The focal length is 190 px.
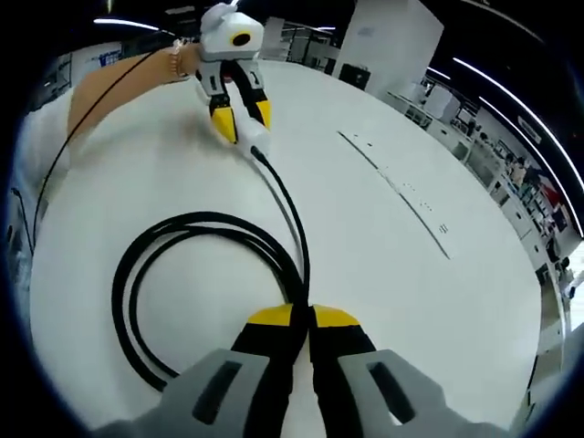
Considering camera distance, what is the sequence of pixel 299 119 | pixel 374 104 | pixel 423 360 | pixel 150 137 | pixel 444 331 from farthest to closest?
pixel 374 104
pixel 299 119
pixel 150 137
pixel 444 331
pixel 423 360

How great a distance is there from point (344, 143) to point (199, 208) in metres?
0.260

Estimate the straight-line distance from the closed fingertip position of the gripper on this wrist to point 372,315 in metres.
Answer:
0.051

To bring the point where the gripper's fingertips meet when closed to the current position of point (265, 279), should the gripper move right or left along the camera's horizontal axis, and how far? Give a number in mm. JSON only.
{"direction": "left", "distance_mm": 39}

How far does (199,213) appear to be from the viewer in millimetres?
150

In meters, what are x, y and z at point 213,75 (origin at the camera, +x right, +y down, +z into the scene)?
(-0.111, -0.186, 0.170)

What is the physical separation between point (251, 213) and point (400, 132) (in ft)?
1.756

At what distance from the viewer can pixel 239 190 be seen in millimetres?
188

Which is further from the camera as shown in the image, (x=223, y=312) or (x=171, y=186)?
(x=171, y=186)

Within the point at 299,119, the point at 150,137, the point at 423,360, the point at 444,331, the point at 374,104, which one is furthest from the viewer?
the point at 374,104

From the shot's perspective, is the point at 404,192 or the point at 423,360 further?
the point at 404,192

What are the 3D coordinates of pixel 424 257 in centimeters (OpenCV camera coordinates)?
(14.2, 4.0, 18.9)

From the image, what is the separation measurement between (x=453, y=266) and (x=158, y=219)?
342 millimetres

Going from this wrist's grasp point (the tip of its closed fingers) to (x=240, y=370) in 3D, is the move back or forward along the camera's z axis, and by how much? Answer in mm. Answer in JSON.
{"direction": "back", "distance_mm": 78}

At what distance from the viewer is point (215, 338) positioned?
0.334ft

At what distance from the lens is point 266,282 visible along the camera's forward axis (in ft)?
0.450

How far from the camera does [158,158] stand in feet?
0.634

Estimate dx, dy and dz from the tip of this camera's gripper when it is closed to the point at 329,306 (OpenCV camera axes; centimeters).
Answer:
(1.0, 0.8, 0.8)

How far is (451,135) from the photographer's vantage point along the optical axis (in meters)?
1.450

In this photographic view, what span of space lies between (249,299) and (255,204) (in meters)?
0.091

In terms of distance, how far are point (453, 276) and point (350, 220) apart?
157 millimetres

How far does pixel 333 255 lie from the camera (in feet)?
0.544

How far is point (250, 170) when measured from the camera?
211 millimetres

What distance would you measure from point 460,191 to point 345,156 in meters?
0.341

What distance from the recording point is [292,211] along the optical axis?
0.176 metres

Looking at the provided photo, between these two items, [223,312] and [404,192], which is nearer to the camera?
[223,312]

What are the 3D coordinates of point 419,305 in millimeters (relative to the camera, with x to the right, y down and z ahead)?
(113, 80, 149)
